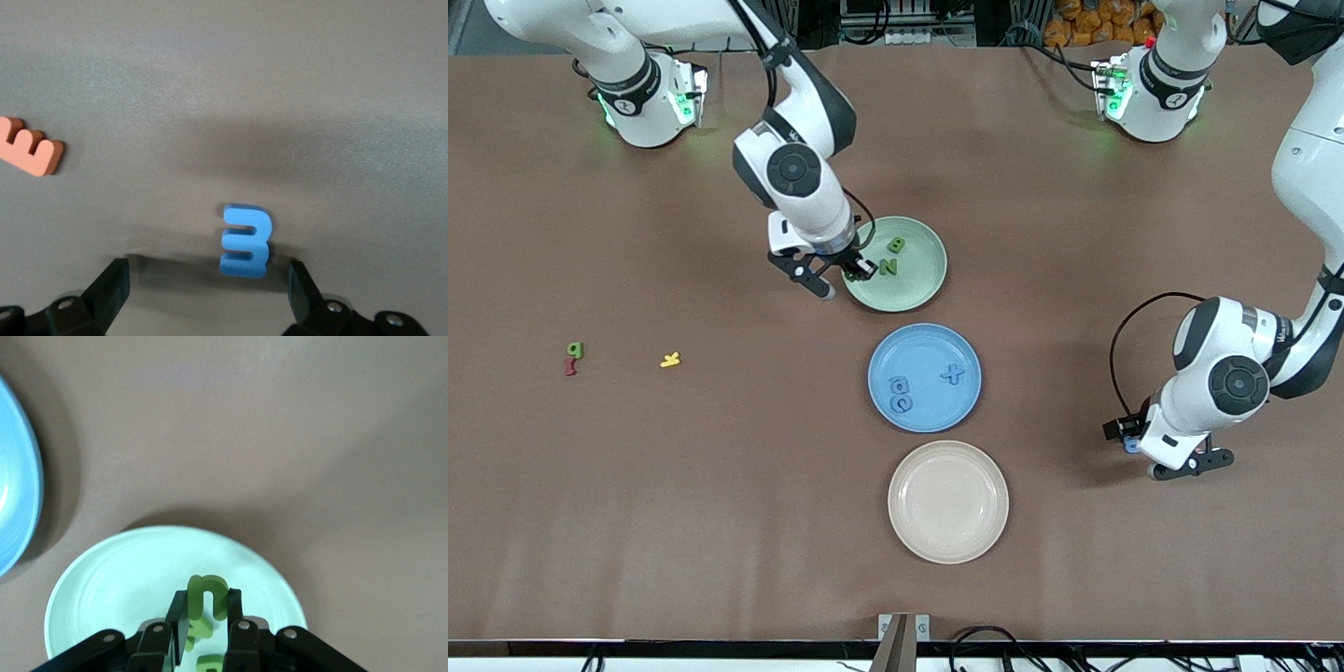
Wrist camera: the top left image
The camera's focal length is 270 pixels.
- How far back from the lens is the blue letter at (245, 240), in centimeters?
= 13.7
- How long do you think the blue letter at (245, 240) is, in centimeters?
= 3.7
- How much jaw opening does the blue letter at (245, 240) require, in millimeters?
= 24
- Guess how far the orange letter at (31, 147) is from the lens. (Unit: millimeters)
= 133
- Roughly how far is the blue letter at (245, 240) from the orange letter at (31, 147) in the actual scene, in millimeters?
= 116
